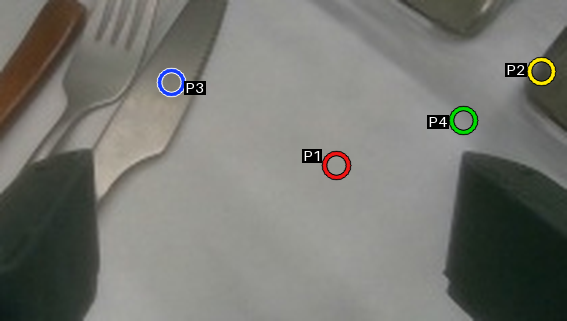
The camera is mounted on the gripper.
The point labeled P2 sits 0.197m from the camera.
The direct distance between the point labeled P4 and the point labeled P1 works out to 0.047m.
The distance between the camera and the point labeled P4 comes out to 0.202m.
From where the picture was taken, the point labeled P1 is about 0.189m away.
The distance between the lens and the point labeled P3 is 0.197m.
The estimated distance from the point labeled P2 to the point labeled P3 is 0.120m.
